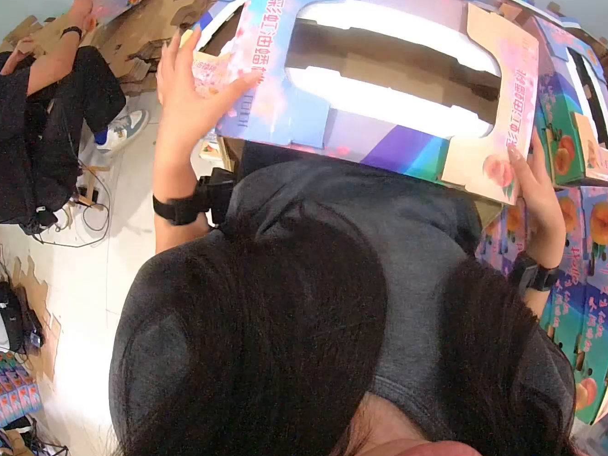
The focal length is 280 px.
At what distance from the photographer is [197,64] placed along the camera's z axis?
1.819 ft

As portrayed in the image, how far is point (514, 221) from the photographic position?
1.785ft

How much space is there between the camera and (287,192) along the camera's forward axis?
1.263 ft

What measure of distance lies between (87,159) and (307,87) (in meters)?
1.244

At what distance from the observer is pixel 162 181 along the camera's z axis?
0.276m

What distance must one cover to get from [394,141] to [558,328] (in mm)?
499

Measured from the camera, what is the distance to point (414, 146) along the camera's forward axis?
0.292 metres

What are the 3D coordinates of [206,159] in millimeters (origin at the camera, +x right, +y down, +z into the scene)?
(-306, -212, 820)

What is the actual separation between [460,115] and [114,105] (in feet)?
3.523

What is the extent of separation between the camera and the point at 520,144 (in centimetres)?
26.8

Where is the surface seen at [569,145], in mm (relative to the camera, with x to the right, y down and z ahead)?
(511, -150, 338)

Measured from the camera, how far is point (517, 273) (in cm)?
27.6

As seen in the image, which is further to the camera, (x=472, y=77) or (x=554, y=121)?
(x=554, y=121)

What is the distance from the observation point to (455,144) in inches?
10.96

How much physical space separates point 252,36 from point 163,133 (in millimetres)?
149

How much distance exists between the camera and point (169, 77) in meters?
0.252

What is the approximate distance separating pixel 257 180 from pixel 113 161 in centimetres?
93.1

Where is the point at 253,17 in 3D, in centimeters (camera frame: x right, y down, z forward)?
(-6.1, -24.4, 25.6)

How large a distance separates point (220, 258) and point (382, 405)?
0.186m
